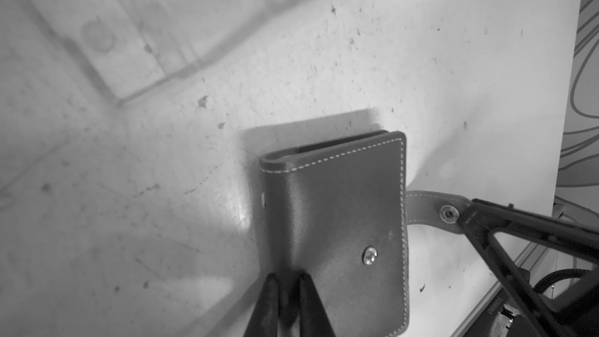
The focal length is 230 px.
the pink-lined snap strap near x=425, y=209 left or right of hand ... Right.
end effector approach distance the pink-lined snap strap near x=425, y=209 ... 1.7 inches.
